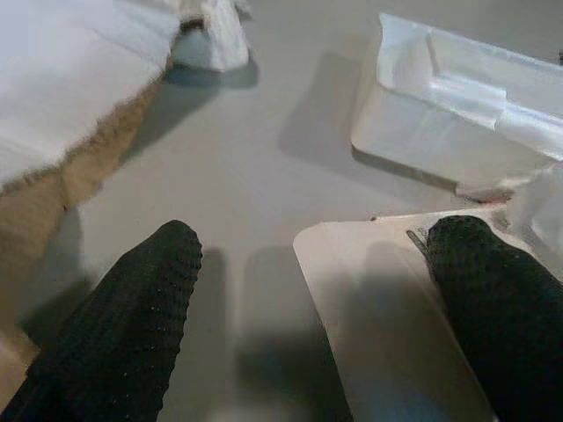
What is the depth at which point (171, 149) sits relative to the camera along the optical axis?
5.97 inches

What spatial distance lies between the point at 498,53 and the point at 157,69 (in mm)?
172

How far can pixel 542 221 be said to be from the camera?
0.383 ft

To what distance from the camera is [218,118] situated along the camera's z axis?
168 millimetres

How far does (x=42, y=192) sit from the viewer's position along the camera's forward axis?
0.374ft

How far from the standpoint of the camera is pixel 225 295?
0.11 metres

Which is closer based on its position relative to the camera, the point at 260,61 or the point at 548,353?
the point at 548,353

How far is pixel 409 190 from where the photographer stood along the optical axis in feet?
0.52

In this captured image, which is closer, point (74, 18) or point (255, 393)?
point (255, 393)

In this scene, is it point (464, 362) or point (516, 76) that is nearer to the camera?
point (464, 362)

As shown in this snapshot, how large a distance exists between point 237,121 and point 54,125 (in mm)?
75

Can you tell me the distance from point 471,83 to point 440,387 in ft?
0.45

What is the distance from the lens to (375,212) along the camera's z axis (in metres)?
0.15

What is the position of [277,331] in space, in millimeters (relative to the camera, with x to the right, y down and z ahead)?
(-2, 37, 109)

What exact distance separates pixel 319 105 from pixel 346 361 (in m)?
0.13

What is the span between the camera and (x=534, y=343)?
6.1 centimetres

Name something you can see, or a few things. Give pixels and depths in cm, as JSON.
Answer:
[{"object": "flat white card", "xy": [387, 326], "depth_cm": 9.3}]

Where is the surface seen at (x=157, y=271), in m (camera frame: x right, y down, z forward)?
(-0.025, 0.012, 0.071)
